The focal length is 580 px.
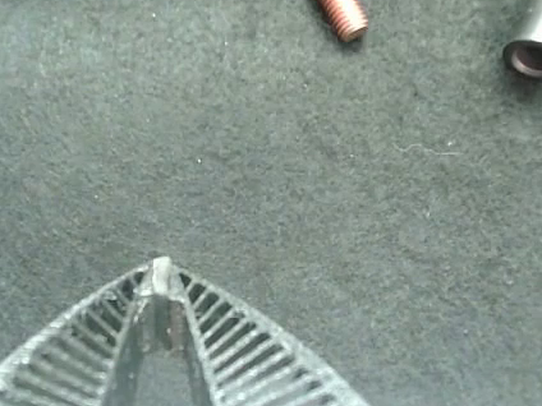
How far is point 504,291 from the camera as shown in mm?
148

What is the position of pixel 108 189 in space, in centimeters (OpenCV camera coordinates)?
(-4.3, -0.3, 14.8)

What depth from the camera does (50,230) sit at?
0.15 metres

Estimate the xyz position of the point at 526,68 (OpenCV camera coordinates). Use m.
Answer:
(0.068, -0.036, 0.161)

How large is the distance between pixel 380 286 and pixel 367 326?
10 millimetres

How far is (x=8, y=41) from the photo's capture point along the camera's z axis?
154 millimetres

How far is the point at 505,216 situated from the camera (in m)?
0.15

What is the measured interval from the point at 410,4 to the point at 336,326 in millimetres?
88

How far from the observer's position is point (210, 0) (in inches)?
6.21

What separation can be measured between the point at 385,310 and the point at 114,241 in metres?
0.07

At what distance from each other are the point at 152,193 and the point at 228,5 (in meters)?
0.06

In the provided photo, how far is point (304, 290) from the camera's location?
145mm

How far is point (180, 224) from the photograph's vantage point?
0.15m

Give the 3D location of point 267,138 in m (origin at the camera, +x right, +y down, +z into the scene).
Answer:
(-0.001, -0.017, 0.152)

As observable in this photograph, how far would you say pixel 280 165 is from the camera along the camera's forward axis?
0.494ft

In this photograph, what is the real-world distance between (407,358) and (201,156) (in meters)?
0.07

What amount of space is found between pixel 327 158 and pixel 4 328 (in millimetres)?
95

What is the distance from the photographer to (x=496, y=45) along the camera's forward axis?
164mm
